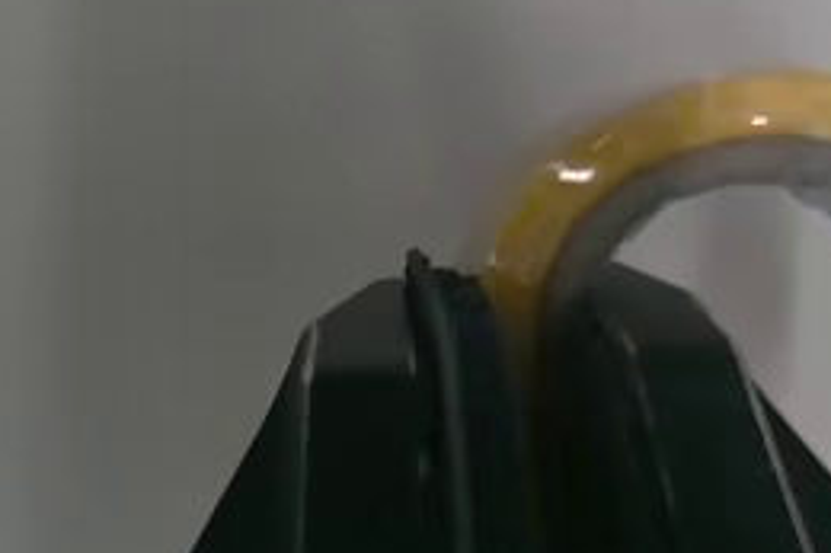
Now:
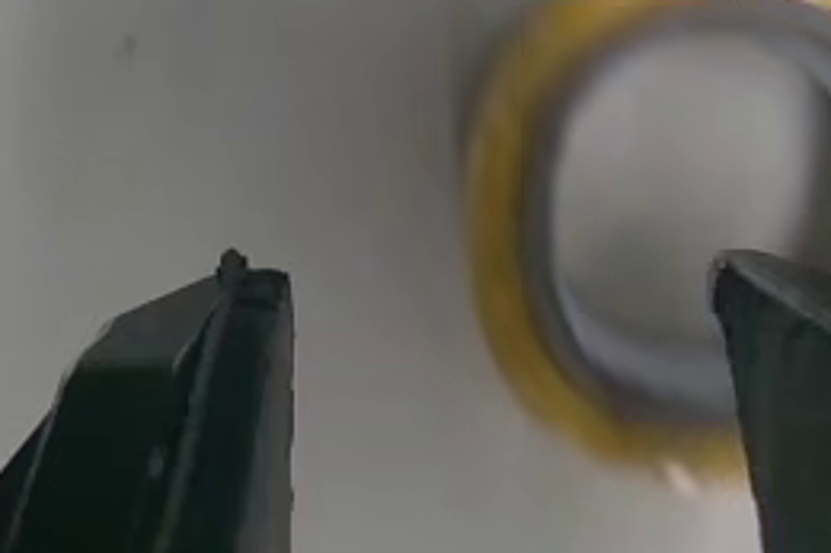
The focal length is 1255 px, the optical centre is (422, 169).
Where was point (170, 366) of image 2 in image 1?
on the gripper
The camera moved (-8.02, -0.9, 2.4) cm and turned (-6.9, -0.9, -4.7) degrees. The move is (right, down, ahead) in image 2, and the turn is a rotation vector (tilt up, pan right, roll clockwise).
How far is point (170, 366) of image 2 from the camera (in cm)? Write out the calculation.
In image 1: it moves with the camera, so can't triangulate
Depth ~ 7.4 cm
